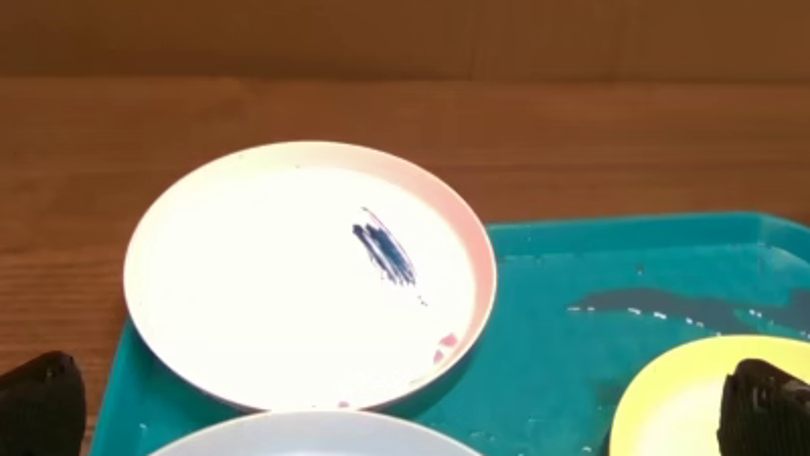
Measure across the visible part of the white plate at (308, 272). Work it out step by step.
Physical size ≈ 18.2 cm
Edges: (124, 276), (495, 276)
Size in pixels = 495 − 124 = 371 px
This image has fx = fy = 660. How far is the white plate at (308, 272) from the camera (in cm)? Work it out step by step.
Depth = focal length × physical size ÷ size in pixels = 660 × 18.2 ÷ 371 = 32.4 cm
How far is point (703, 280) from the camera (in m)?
0.382
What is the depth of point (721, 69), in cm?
66.3
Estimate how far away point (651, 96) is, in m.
0.625
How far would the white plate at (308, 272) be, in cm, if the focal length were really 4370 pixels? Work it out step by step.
Depth = focal length × physical size ÷ size in pixels = 4370 × 18.2 ÷ 371 = 214.4 cm
